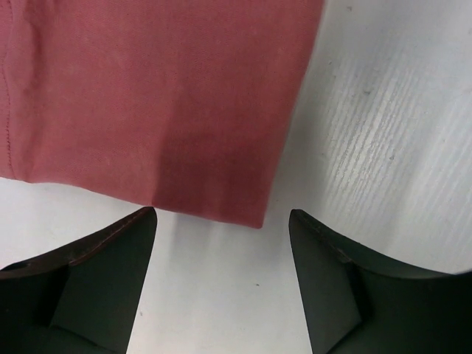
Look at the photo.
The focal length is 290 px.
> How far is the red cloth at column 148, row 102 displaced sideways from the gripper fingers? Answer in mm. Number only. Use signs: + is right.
-41
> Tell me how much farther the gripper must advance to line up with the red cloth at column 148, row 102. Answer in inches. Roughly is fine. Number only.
2
